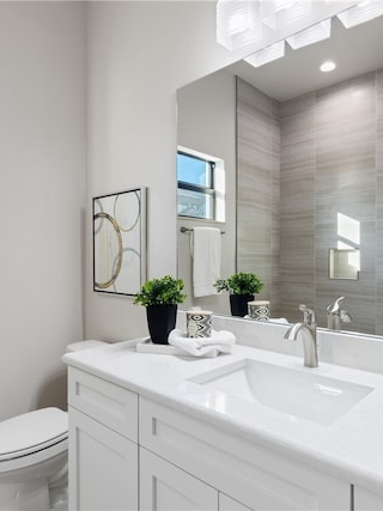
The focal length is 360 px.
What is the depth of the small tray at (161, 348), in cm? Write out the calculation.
Endpoints: (135, 349), (188, 354)
Real size ~ 20.4 cm
Size in pixels = sqrt((188 - 135)**2 + (354 - 349)**2) = 53 px
Distance from the camera = focal length * real size / size in pixels = 360 * 20.4 / 53 = 138.6 cm
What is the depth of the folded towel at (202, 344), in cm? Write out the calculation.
Endpoints: (168, 342), (235, 344)
Real size ~ 24.1 cm
Size in pixels = sqrt((235 - 168)**2 + (344 - 342)**2) = 67 px
Distance from the camera = focal length * real size / size in pixels = 360 * 24.1 / 67 = 129.5 cm
